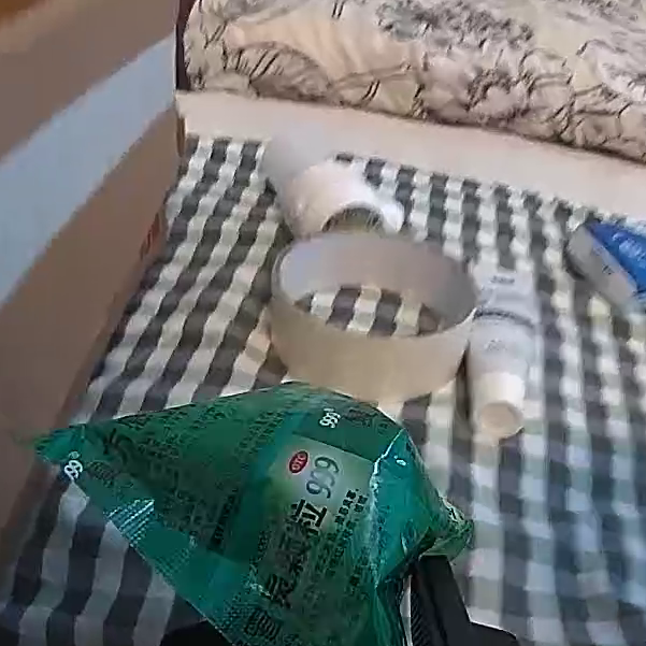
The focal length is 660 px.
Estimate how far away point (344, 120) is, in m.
0.44
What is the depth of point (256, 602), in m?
0.09
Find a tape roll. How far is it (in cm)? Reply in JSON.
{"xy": [352, 362], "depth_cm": 23.8}
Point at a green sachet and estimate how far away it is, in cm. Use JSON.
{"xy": [286, 507], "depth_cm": 9.4}
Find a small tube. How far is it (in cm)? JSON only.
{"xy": [507, 314], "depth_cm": 27.8}
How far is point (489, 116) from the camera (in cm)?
43.9
